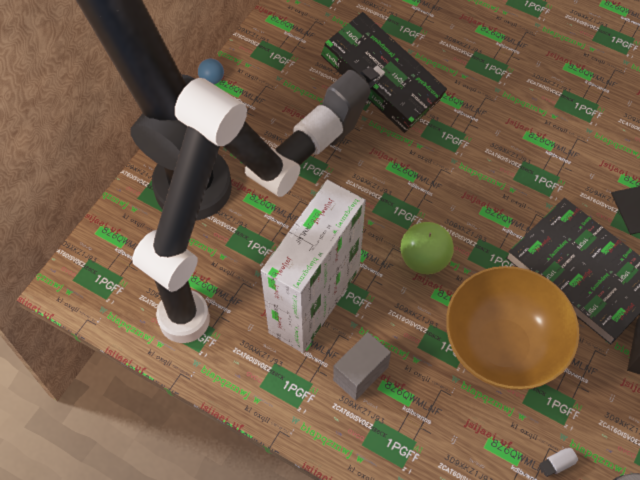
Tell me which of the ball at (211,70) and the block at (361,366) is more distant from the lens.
the ball
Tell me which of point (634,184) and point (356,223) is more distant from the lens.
point (634,184)
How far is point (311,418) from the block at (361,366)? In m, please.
roughly 0.10 meters
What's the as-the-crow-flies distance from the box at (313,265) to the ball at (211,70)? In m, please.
roughly 0.50 meters
